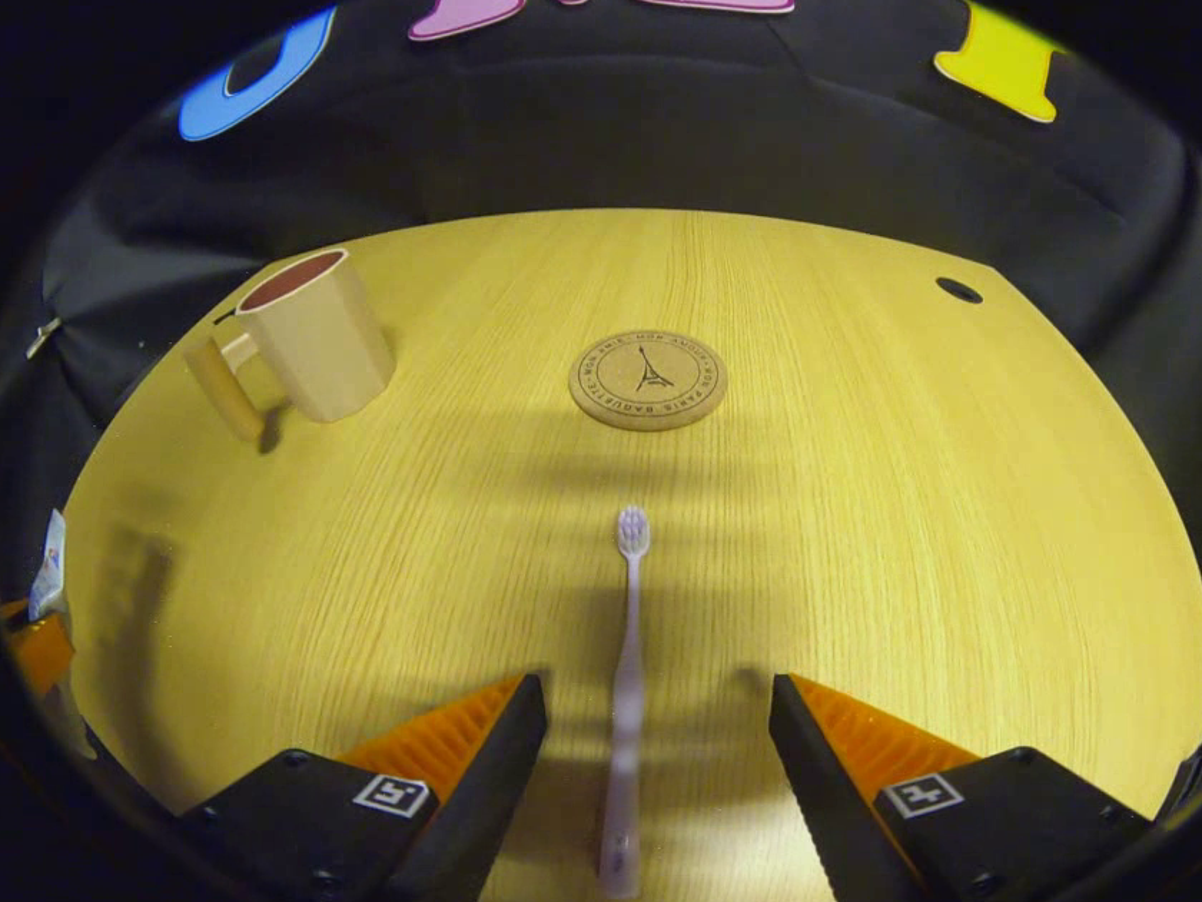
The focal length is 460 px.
further back: the round coaster or the toothbrush: round coaster
distance the toothbrush at (624, 716) to the cup at (301, 312) (meters): 0.280
the cup depth estimate (meters): 0.187
the round coaster width (meters): 0.093
